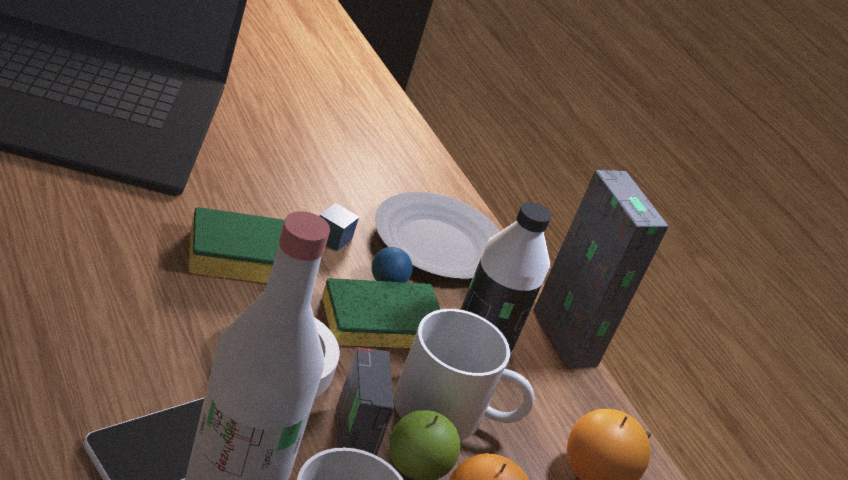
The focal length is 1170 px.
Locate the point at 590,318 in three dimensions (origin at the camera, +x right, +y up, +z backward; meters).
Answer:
(0.165, -0.078, -1.153)

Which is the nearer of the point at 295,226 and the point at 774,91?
the point at 295,226

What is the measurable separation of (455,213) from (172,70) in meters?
0.389

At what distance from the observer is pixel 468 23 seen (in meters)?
3.509

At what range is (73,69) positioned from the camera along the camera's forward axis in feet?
4.422

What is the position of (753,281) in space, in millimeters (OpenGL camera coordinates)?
(795, -100, -2810)

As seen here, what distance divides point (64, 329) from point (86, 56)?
0.458 metres

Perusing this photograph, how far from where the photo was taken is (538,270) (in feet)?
3.587

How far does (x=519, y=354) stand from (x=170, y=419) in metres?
0.375

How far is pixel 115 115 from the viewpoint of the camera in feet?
4.260

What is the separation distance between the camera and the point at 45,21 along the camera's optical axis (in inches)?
54.79

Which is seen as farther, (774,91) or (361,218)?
(774,91)

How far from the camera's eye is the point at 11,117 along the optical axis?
1.243 metres

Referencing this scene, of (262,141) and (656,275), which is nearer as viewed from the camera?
(262,141)

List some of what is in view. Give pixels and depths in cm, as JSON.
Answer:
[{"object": "bottle", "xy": [266, 369], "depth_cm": 78.1}, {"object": "box", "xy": [365, 401], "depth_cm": 95.9}]

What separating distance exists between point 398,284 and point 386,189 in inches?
8.05

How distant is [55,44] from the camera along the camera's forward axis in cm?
138.1

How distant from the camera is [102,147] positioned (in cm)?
124.7
